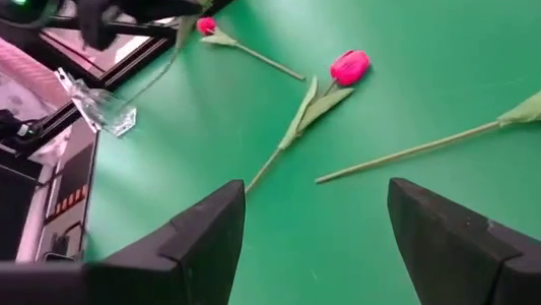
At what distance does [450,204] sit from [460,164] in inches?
8.89

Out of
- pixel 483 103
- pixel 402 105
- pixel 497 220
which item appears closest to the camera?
pixel 497 220

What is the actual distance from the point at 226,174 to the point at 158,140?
186 millimetres

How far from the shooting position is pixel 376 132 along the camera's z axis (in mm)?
335

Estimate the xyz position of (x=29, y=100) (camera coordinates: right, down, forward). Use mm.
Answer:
(-2039, -446, 2837)

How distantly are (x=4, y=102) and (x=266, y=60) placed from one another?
2.974m

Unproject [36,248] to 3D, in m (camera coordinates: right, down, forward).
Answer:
(-1.543, 0.631, 2.242)

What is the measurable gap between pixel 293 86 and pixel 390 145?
0.547 feet

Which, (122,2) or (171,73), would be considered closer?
(122,2)

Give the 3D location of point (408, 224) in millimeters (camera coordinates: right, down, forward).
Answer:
(39, 20, 91)

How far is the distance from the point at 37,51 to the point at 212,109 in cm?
42.1

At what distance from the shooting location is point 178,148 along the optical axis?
0.507m

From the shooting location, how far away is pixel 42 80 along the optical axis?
2.866 metres

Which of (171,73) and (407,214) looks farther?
(171,73)

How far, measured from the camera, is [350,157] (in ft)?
1.104

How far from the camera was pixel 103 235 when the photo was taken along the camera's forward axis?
49.9cm

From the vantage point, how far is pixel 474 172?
10.46 inches

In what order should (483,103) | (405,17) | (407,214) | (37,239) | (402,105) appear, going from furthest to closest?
(37,239)
(405,17)
(402,105)
(483,103)
(407,214)

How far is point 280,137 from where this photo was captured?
40.3 centimetres

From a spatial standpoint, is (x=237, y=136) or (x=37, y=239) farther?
(x=37, y=239)

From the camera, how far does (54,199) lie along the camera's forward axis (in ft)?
8.180

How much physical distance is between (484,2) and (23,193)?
116.41 inches

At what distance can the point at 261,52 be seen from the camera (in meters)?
0.518
